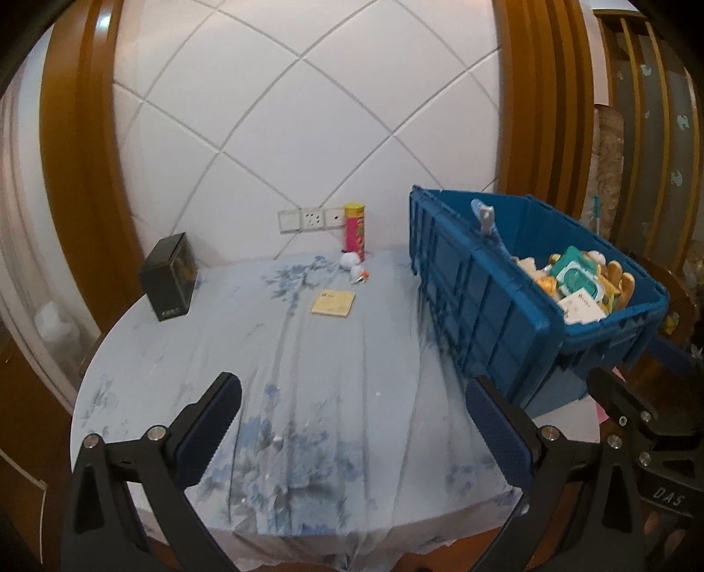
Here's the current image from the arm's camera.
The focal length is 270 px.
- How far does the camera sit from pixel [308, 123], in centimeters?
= 74.4
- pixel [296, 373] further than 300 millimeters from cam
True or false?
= true
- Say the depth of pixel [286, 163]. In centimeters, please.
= 80.8
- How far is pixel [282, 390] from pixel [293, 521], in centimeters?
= 26.1
